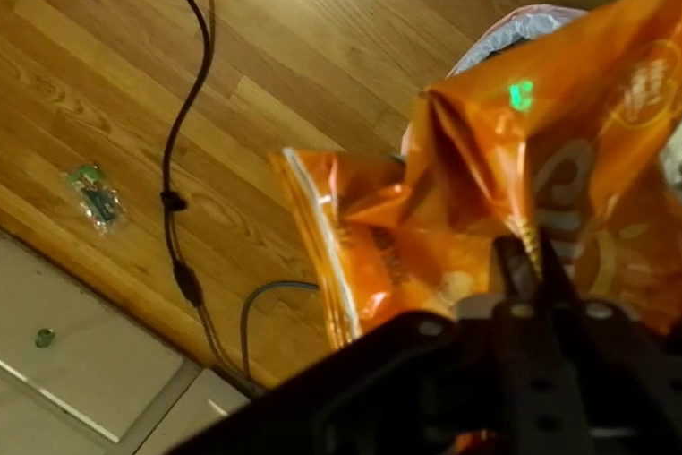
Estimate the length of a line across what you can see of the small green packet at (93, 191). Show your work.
Real size ≈ 13.2 cm
Opposite edges: (79, 166), (113, 225)
Size in pixels = √((113 - 79)² + (225 - 166)²) = 68 px
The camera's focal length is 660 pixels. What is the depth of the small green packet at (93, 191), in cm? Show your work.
Distance = focal length · real size / size in pixels = 660 · 13.2 / 68 = 128.1 cm
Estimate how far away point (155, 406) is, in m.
1.28
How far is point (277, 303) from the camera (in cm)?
132.6
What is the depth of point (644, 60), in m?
0.15
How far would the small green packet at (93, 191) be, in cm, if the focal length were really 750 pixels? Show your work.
Distance = focal length · real size / size in pixels = 750 · 13.2 / 68 = 145.6 cm
